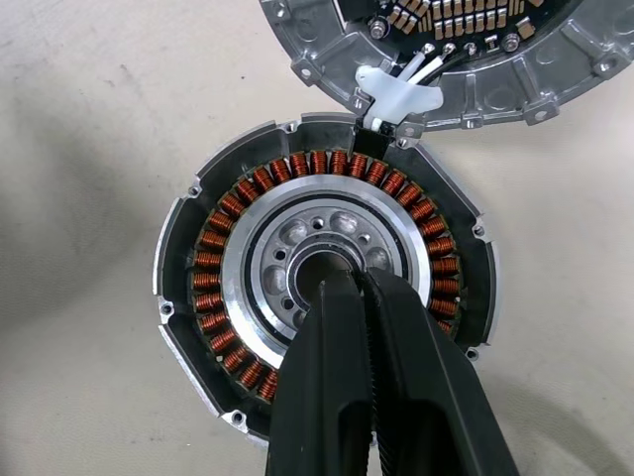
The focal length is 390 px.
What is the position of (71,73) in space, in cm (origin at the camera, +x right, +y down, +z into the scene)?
(-9.5, -6.5, 15.1)

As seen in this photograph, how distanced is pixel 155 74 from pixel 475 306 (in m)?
0.142

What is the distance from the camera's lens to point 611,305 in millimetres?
132

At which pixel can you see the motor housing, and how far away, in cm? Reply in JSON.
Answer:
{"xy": [214, 287], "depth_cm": 11.2}

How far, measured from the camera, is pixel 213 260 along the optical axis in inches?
4.44

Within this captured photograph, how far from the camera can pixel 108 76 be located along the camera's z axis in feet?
0.496

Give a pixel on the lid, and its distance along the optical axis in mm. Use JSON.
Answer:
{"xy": [475, 59], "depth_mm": 99}

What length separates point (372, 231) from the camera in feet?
0.372

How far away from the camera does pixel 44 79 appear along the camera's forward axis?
0.495 feet

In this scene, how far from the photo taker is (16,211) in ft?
0.453

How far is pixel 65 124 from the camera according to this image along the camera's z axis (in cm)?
14.6

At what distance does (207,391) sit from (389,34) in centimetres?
10.1

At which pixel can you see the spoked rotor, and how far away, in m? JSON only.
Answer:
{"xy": [296, 232], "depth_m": 0.113}

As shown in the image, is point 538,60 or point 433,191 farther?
point 433,191

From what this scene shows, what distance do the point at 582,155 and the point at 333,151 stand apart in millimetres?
96

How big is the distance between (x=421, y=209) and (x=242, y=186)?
54 millimetres

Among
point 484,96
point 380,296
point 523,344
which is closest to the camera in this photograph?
point 380,296

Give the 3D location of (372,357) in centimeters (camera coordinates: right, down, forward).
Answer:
(1.1, 2.1, 7.1)

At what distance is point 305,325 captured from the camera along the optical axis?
7.4cm

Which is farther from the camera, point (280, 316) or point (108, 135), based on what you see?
point (108, 135)
